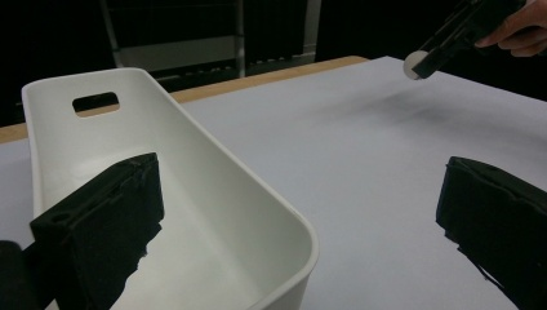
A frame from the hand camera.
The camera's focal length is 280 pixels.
Prompt: Give a pixel on the ball, and its distance along the optical axis in centimeters.
Response: (412,63), 39 cm

Prompt: Check whether the distance from the camera to the surface at (270,159) is below 10 cm.
Response: no

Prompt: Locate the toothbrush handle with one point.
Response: I can't tell, because I don't see any toothbrush handle.

Prompt: Check: the bin @ (213,168) nearer than 40 cm to camera?
Response: yes

